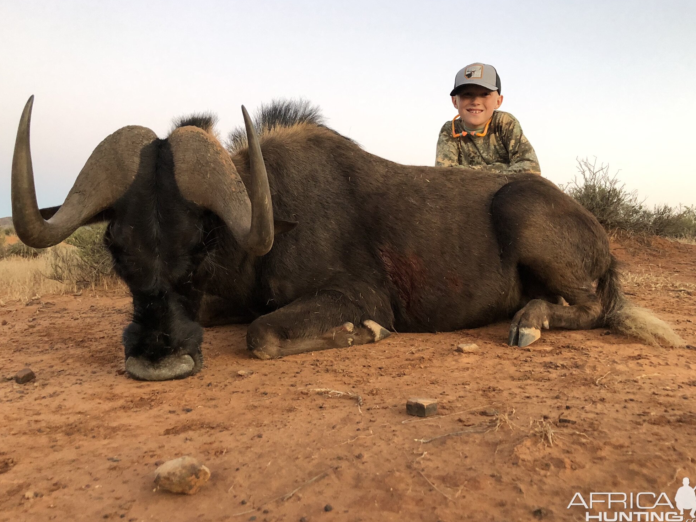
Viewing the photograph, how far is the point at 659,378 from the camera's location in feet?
10.2

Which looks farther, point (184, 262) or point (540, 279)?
point (540, 279)

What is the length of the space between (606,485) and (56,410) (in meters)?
2.71

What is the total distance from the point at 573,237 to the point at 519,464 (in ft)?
11.2

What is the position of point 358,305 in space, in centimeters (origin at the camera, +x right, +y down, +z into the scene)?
(9, 37, 440)

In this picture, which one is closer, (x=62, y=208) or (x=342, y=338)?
(x=62, y=208)

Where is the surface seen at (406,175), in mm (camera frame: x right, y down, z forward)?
(576, -841, 5129)

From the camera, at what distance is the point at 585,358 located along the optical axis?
11.9 feet

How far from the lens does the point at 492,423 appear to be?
238 cm

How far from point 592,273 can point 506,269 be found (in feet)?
2.89

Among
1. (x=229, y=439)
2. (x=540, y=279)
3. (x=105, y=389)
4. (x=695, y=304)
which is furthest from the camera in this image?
(x=695, y=304)

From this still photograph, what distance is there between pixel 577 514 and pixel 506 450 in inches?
16.7

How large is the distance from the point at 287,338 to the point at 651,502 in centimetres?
269

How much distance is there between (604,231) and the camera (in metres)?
5.21

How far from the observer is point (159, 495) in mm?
1910

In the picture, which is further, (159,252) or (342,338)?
(342,338)

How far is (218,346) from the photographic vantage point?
14.4ft

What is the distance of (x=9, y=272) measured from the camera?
9.97m

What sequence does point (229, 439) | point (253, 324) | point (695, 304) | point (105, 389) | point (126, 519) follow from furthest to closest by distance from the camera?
point (695, 304) → point (253, 324) → point (105, 389) → point (229, 439) → point (126, 519)

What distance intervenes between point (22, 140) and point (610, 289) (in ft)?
16.3

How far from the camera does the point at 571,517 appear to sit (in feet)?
5.46

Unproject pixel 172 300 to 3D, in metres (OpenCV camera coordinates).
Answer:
(-1.16, 0.26, 3.46)

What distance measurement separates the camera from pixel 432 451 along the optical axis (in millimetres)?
2138
